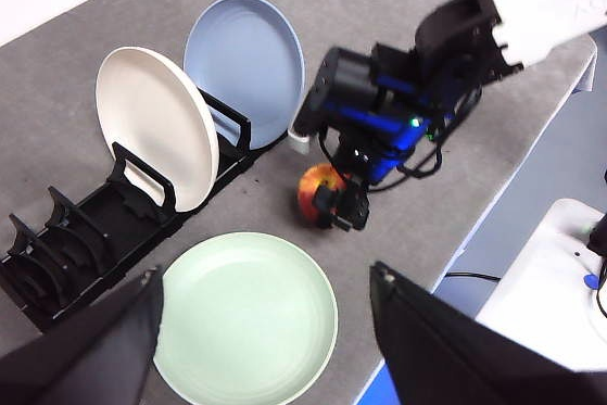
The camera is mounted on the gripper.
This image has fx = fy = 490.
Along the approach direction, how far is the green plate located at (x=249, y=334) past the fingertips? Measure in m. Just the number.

0.325

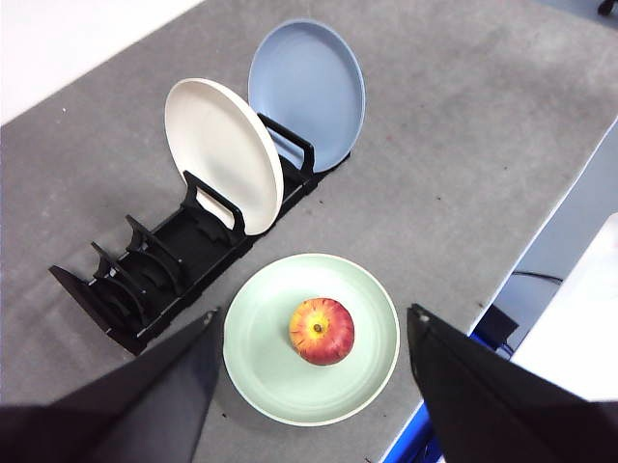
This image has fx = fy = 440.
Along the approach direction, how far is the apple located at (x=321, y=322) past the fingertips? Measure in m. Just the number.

0.280

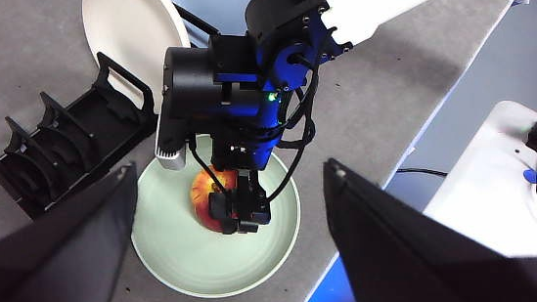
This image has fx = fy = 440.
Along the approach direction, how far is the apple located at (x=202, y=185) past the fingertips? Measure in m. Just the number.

0.334

